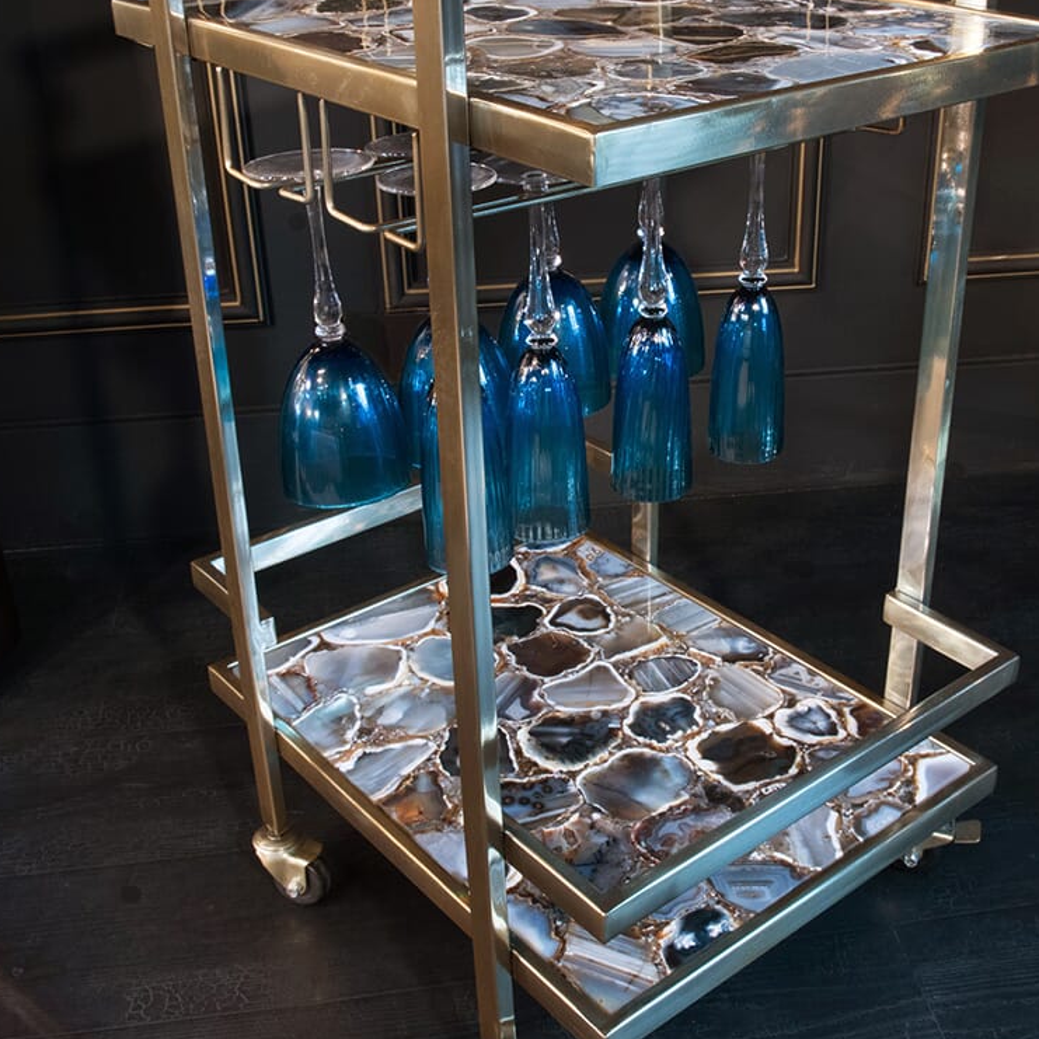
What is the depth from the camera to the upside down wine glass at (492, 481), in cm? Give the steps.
Edge pixels: (484, 387), (493, 574)
True size parallel to the image plane ≈ 14.2 cm
Size in the image = sqrt((493 - 484)^2 + (574 - 387)^2) = 187 px
Focal length ≈ 1370 px
Depth = focal length * true size / size in the image = 1370 * 14.2 / 187 = 104.0 cm
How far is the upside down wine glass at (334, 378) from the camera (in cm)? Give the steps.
Edge pixels: (314, 189), (350, 509)
True size parallel to the image plane ≈ 26.2 cm
Size in the image = sqrt((350 - 314)^2 + (509 - 189)^2) = 322 px
Depth = focal length * true size / size in the image = 1370 * 26.2 / 322 = 111.5 cm
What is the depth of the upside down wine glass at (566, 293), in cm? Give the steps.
Edge pixels: (517, 176), (608, 402)
True size parallel to the image plane ≈ 22.4 cm
Size in the image = sqrt((608 - 517)^2 + (402 - 176)^2) = 244 px
Depth = focal length * true size / size in the image = 1370 * 22.4 / 244 = 125.8 cm
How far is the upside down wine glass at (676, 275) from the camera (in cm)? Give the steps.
Edge pixels: (643, 203), (693, 376)
True size parallel to the image plane ≈ 16.6 cm
Size in the image = sqrt((693 - 643)^2 + (376 - 203)^2) = 180 px
Depth = focal length * true size / size in the image = 1370 * 16.6 / 180 = 126.3 cm
